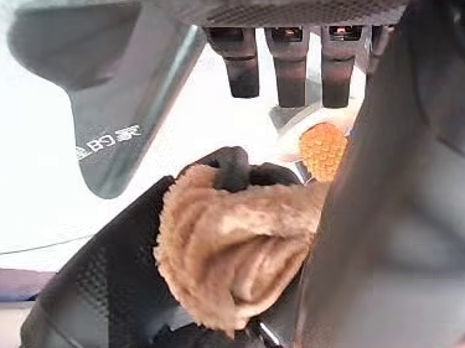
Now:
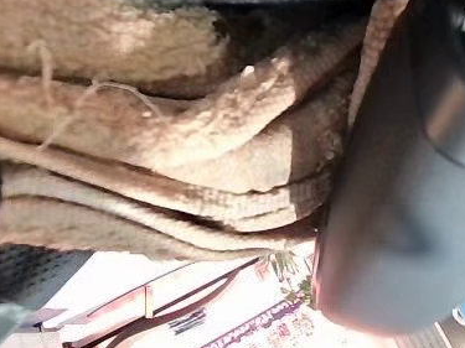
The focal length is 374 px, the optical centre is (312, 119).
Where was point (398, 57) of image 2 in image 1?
on the gripper
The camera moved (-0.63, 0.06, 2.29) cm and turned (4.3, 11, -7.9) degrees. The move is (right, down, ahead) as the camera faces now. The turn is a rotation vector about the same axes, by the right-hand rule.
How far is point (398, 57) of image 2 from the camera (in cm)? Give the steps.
In image 1: it moves with the camera, so can't triangulate
Estimated depth ≈ 6.4 cm
